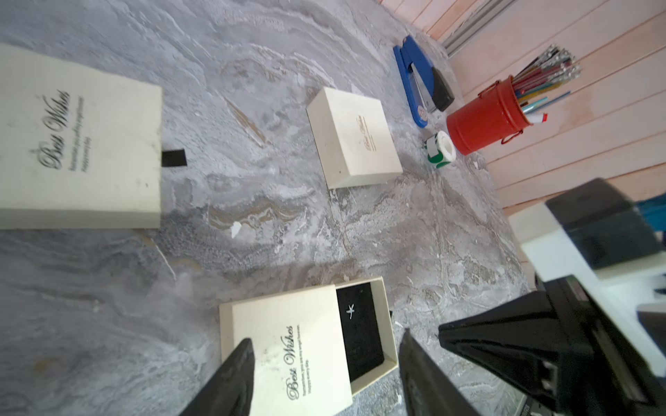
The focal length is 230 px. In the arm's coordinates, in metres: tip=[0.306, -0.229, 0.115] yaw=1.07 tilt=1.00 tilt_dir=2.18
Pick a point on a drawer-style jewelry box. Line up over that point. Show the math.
Drawer-style jewelry box: pixel (288, 346)
Spot straight below the gripper: (269, 334)
Error right in the picture ≈ 0.013 m
Error up in the picture ≈ -0.008 m
Picture right, in the arm's axes = (cos(yaw), sin(yaw)) = (cos(1.07), sin(1.07)) = (0.480, 0.877)
Picture up, in the arm's axes = (-sin(yaw), cos(yaw)) = (-0.877, 0.480)
Move = error right × picture right + error up × picture up = 0.013 × (0.480, 0.877) + (-0.008) × (-0.877, 0.480) = (0.013, 0.008) m
Goal = tip + move = (0.306, -0.229) + (0.013, 0.008) = (0.319, -0.221) m
Length of the move = √(0.013² + 0.008²) = 0.015 m
Already lined up (within 0.02 m)? 0.015 < 0.02, so yes
